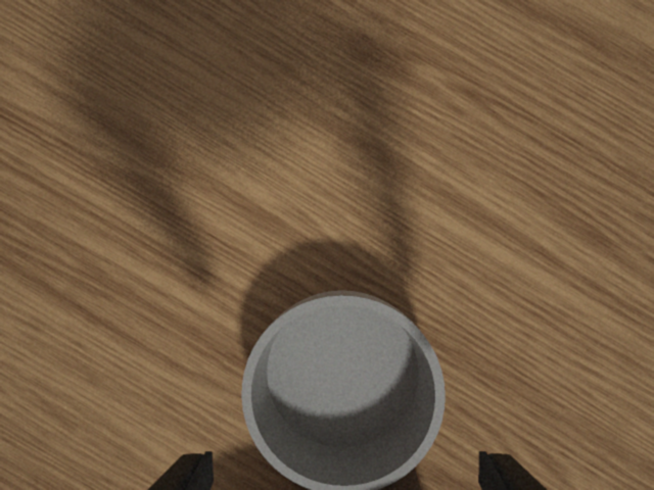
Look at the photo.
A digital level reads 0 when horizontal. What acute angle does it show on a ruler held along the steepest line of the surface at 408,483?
approximately 90°

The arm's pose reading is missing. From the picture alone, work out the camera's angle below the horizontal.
approximately 87°

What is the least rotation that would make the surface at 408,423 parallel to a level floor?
approximately 83°

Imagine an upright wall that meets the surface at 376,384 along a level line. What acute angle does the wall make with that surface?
approximately 90°

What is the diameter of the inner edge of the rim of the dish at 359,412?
approximately 6.2cm

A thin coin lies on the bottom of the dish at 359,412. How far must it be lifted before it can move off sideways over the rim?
approximately 2.2cm

